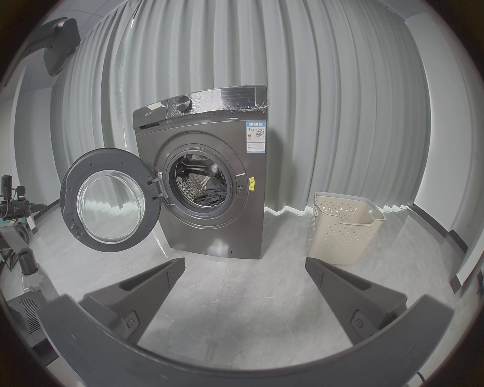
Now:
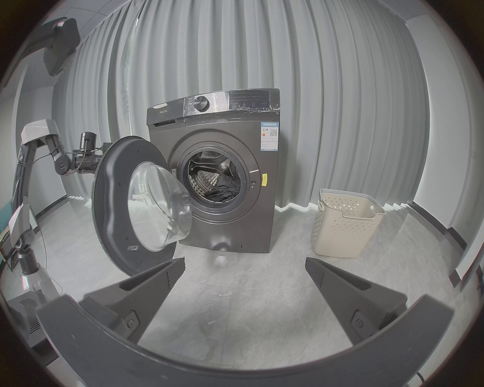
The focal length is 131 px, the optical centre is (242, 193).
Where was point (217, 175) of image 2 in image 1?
[208, 178]
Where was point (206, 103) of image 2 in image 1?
[189, 103]
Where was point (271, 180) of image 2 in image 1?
[259, 184]
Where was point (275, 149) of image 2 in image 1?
[262, 150]
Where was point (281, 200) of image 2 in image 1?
[277, 203]
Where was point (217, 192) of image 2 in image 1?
[205, 196]
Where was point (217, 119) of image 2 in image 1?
[201, 120]
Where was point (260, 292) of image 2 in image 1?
[249, 301]
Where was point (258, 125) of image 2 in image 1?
[243, 126]
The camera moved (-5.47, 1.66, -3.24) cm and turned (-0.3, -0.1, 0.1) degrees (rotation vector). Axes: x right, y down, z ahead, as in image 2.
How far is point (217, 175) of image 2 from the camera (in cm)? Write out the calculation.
Match in image 1: (208, 178)
Lens distortion: small
Corrected for the turn = (208, 178) rotated by (0.3, 0.1, -0.1) degrees = (208, 177)
Parallax in x = 208 - 217 = -9 px, too small to triangulate
Depth ≈ 70.1 cm
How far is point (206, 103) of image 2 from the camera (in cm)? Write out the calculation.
Match in image 1: (189, 103)
Lens distortion: too large to triangulate
Depth ≈ 41.8 cm
